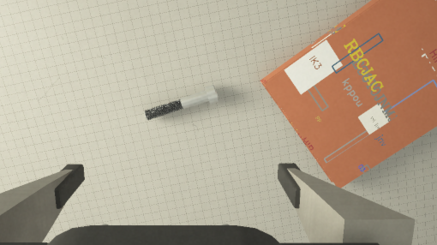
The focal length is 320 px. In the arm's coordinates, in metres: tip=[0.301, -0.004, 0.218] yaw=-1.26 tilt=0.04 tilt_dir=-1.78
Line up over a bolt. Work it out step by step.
Bolt: at (183, 103)
Going straight down, the gripper lands at: (183, 114)
Error right in the picture ≈ 0.000 m
Error up in the picture ≈ 0.013 m
Picture right, in the arm's axes = (cos(yaw), sin(yaw)) = (cos(-1.26), sin(-1.26)) = (0.306, -0.952)
Picture up, in the arm's axes = (-sin(yaw), cos(yaw)) = (0.952, 0.306)
Move = error right · picture right + error up · picture up = 0.000 · (0.306, -0.952) + 0.013 · (0.952, 0.306) = (0.012, 0.004) m
New position = tip + move = (0.301, -0.004) + (0.012, 0.004) = (0.313, 0.000) m
Distance to move = √(0.012² + 0.004²) = 0.013 m
Lined up already (within 0.02 m)? 0.013 < 0.02, so yes
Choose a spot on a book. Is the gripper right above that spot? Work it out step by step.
Book: at (380, 72)
Going straight down, the gripper lands at: (183, 114)
Error right in the picture ≈ 0.163 m
Error up in the picture ≈ 0.036 m
Picture right, in the arm's axes = (cos(yaw), sin(yaw)) = (cos(-1.26), sin(-1.26)) = (0.306, -0.952)
Picture up, in the arm's axes = (-sin(yaw), cos(yaw)) = (0.952, 0.306)
Move = error right · picture right + error up · picture up = 0.163 · (0.306, -0.952) + 0.036 · (0.952, 0.306) = (0.084, -0.144) m
New position = tip + move = (0.301, -0.004) + (0.084, -0.144) = (0.385, -0.148) m
Distance to move = √(0.084² + (-0.144)²) = 0.167 m
Lined up (within 0.02 m)? 0.167 ≥ 0.02, so no
